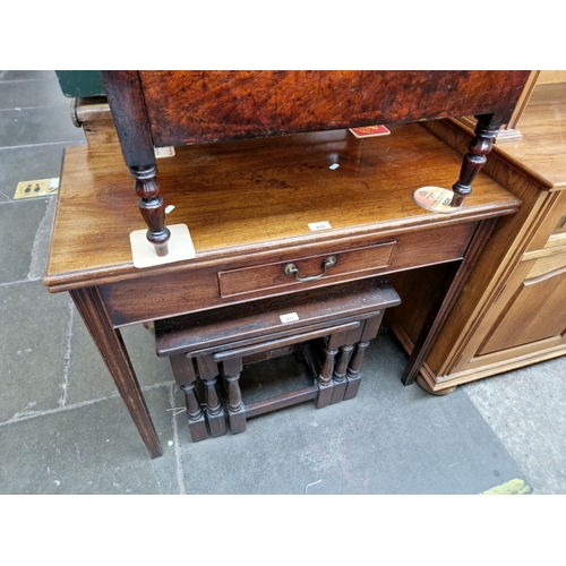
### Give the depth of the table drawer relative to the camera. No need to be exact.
I'd say 40 inches.

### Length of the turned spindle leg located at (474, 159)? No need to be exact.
Around 7 inches, longest side.

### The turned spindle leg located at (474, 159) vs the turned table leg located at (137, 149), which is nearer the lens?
The nearer one is the turned table leg.

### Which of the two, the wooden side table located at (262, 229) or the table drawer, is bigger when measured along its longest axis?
Looks like the wooden side table.

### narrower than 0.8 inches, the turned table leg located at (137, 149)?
No

